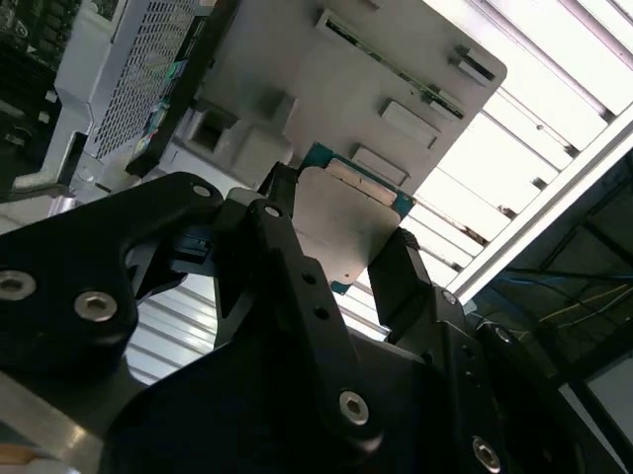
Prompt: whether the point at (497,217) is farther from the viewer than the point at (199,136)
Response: yes

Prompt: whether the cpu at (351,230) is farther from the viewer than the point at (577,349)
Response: no

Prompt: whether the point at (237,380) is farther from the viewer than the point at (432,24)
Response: no

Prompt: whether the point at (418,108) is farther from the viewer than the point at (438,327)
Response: yes

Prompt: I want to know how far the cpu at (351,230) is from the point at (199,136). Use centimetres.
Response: Approximately 22.4 centimeters.

